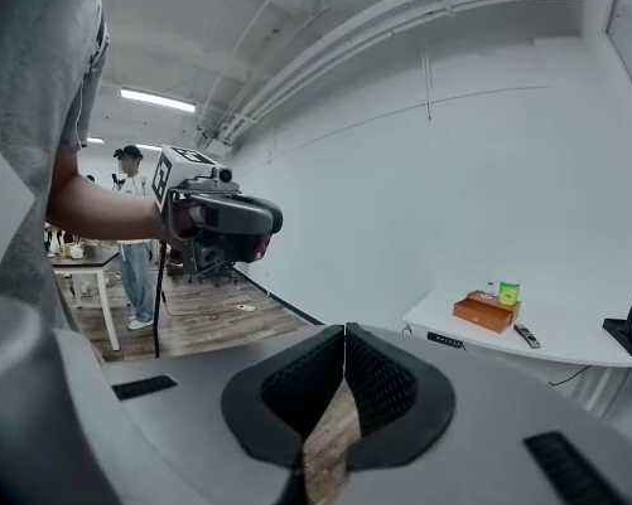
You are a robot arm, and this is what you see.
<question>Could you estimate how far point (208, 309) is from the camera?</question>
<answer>236 cm</answer>
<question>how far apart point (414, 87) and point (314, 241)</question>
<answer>181 cm</answer>
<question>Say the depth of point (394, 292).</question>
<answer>142 cm</answer>
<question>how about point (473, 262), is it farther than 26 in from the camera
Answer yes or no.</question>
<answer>yes</answer>
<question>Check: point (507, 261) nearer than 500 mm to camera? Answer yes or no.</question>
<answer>no</answer>
